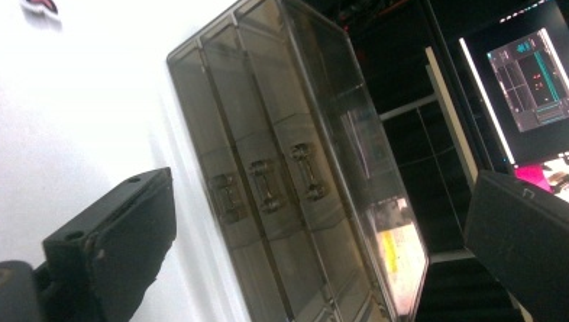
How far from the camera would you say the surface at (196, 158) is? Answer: 0.234 meters
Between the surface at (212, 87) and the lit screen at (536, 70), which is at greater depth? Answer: the lit screen at (536, 70)
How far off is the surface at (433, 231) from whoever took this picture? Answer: 1.653 meters
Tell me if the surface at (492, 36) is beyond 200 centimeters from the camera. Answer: nope
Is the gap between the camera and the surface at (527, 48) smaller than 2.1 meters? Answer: yep
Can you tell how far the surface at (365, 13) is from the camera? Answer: 1.810 meters
